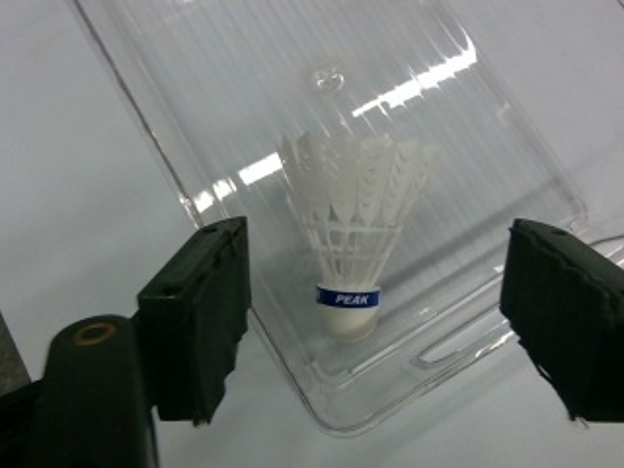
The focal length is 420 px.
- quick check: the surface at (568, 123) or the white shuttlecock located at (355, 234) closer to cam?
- The white shuttlecock located at (355, 234), I think.
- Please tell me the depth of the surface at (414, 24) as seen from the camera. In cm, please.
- Its depth is about 21.2 cm.
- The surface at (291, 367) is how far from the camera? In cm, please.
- Estimated at 18.3 cm.
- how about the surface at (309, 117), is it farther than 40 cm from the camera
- no
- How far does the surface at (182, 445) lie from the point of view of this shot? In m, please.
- I'd say 0.177 m.
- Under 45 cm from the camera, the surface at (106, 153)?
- yes
